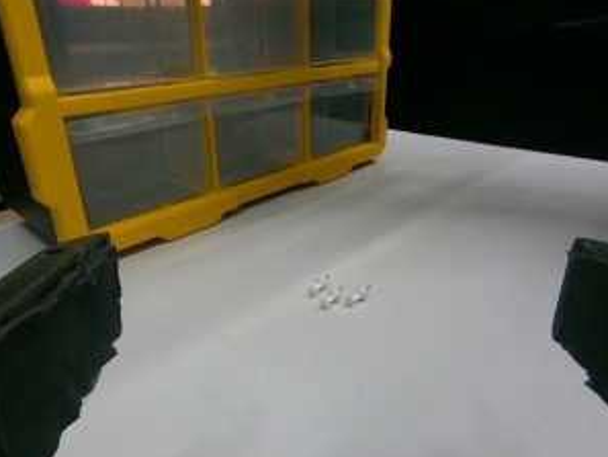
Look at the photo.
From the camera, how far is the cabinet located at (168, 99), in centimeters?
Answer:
33.3 cm, roughly.
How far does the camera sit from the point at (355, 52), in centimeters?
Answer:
Its depth is about 48.8 cm.
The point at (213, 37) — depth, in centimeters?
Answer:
Depth: 35.4 cm.
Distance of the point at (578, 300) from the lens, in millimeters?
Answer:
86 mm or so.
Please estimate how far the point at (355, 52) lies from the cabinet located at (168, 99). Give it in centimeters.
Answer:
Around 24.0 cm, point to point.
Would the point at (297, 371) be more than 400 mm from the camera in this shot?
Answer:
no
